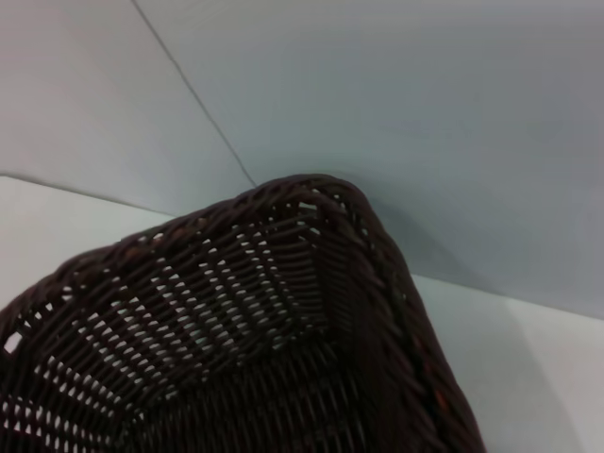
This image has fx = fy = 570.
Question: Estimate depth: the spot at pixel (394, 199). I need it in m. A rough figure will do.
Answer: 0.28 m

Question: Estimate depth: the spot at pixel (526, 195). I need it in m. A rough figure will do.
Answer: 0.23 m

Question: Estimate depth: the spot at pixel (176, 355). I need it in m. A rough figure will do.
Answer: 0.34 m

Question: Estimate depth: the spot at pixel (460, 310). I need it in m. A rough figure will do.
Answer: 0.32 m

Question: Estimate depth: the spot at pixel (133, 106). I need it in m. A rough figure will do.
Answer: 0.34 m

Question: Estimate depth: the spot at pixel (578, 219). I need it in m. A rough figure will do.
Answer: 0.23 m

